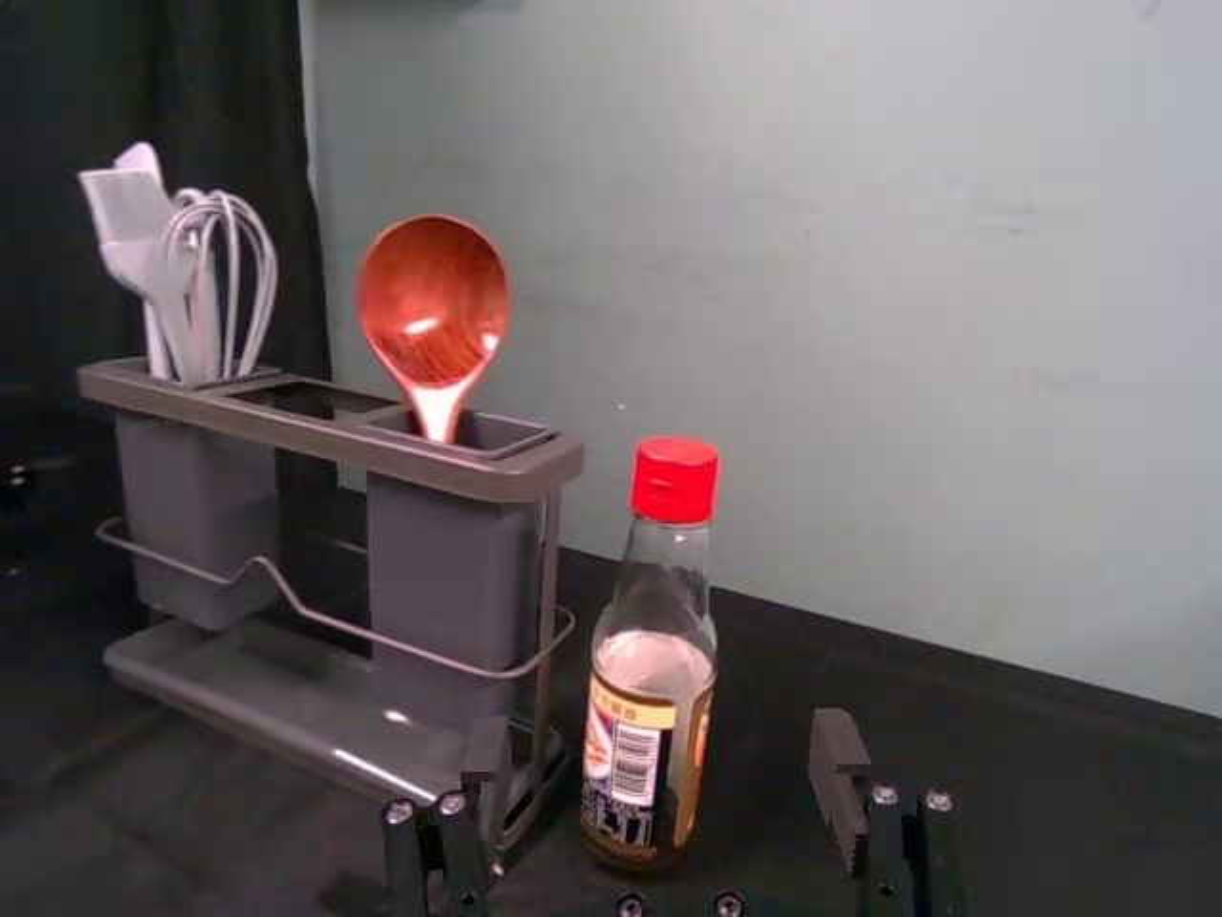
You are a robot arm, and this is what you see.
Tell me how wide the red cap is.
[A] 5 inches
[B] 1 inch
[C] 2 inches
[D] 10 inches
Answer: [B]
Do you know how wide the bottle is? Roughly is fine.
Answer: 2 inches
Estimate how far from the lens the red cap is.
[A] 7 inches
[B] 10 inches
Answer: [B]
